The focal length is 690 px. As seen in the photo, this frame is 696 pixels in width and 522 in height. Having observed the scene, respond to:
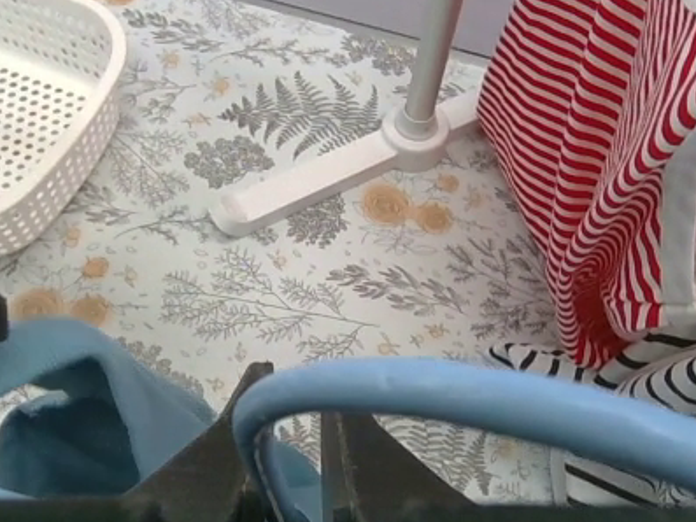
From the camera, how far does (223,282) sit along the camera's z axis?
53.1 centimetres

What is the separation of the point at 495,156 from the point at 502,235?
0.080 meters

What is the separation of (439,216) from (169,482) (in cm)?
50.5

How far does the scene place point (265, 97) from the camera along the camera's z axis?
0.626 metres

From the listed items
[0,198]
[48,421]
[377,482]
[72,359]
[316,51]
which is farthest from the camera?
[316,51]

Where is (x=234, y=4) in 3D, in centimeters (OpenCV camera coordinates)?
(-11.3, -25.3, 68.5)

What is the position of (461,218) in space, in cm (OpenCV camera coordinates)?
(9.3, -3.5, 57.4)

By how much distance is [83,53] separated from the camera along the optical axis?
0.595 m

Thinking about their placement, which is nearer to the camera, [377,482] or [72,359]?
[377,482]

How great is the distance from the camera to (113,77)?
513 millimetres

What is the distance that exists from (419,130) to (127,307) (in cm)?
27.3

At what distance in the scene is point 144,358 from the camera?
49.6 cm

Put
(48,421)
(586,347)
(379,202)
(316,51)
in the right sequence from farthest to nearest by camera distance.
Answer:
1. (316,51)
2. (379,202)
3. (586,347)
4. (48,421)

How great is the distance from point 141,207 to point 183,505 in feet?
1.692

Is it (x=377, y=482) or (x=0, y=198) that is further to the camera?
(x=0, y=198)

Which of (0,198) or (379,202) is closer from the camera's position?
(0,198)

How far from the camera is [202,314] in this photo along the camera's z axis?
0.517 meters

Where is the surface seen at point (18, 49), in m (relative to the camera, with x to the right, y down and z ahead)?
(-0.303, -0.195, 0.623)

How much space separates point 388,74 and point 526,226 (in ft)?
0.643

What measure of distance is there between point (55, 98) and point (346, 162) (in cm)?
27.1

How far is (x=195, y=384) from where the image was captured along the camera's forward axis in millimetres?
489

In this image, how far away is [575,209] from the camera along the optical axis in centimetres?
43.2

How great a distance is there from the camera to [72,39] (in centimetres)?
59.0
